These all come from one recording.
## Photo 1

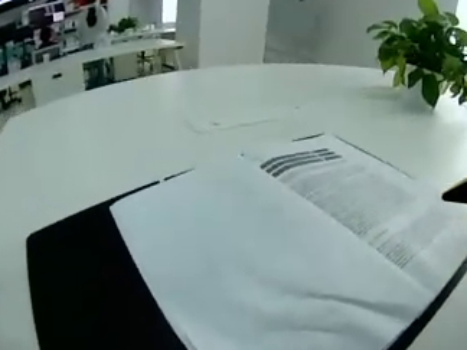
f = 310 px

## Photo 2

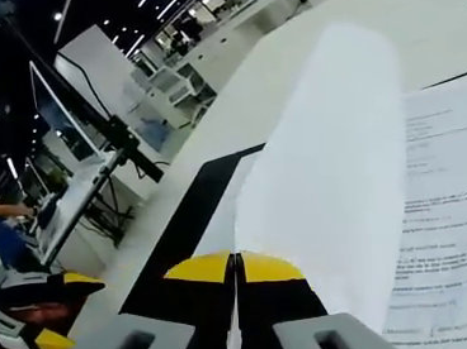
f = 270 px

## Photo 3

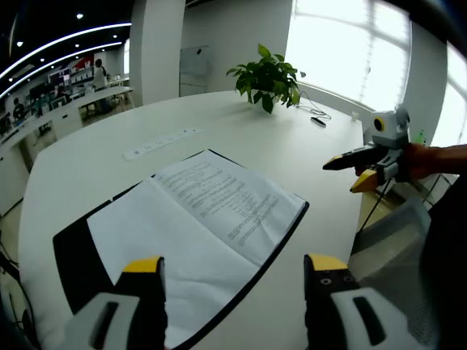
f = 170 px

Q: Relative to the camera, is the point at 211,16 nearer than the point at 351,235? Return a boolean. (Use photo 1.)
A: false
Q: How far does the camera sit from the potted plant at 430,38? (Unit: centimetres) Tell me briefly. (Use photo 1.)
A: I'd estimate 73.4 cm.
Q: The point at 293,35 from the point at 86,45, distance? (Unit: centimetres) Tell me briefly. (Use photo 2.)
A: Straight line: 459.8 cm.
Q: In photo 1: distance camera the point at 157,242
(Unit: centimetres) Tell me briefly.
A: That's 28.1 cm.
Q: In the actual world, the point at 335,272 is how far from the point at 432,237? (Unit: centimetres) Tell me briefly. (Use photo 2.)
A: Somewhere around 6.9 cm.
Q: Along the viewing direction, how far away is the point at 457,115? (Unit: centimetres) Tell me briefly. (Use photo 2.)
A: About 16.8 cm.
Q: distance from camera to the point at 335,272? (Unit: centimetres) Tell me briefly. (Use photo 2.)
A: 16.2 cm from the camera.
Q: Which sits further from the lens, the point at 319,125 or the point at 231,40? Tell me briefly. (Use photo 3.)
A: The point at 231,40 is the farther one.
